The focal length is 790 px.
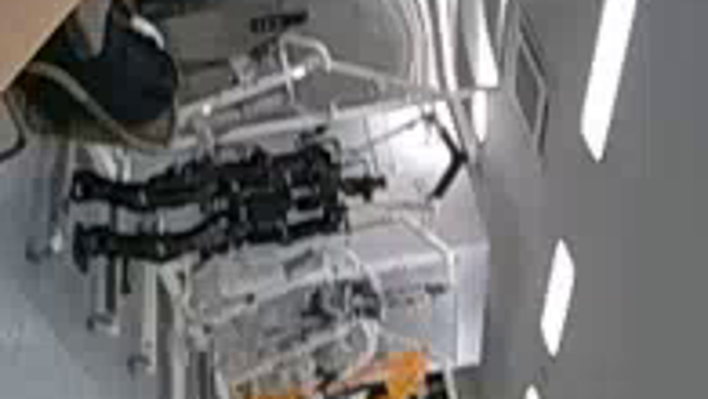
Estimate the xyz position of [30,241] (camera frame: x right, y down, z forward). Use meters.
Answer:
(-1.221, 0.157, 2.903)

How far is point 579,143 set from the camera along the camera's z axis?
4.837m

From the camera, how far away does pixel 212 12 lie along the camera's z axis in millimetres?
4848

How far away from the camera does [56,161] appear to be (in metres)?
3.185

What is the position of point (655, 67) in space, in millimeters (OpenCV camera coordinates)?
(1389, -615, 3727)

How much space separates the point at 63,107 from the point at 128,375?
6.974ft

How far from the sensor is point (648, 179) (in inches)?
156.64

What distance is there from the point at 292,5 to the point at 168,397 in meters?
2.567

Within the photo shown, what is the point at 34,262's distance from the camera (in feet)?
9.510

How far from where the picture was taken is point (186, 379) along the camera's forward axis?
495.3cm

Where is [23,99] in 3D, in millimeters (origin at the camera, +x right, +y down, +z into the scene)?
(-874, -264, 2034)

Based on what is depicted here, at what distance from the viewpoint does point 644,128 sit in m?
3.933

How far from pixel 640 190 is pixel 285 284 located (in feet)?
7.492

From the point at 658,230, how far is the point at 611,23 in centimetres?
106.8

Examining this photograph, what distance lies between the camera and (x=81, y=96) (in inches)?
74.69

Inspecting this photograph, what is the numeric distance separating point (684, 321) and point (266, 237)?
6.587 feet

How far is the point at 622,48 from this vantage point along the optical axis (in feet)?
13.238
